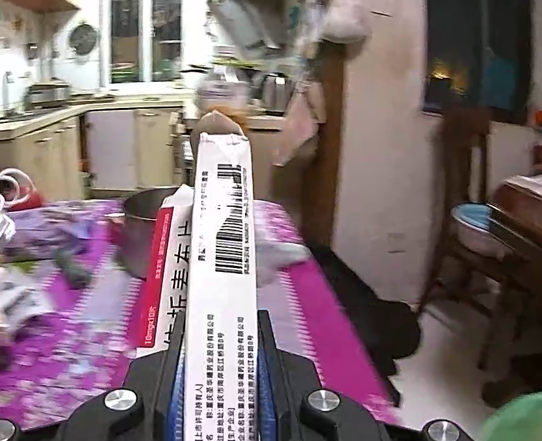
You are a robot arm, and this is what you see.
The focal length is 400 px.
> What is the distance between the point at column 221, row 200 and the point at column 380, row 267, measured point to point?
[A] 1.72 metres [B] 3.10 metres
A
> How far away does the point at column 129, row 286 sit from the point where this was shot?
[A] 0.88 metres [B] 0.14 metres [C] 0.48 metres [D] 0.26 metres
C
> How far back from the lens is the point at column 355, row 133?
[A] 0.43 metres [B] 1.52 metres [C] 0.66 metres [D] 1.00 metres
B
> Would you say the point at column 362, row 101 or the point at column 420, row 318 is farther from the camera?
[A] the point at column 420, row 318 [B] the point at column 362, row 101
A
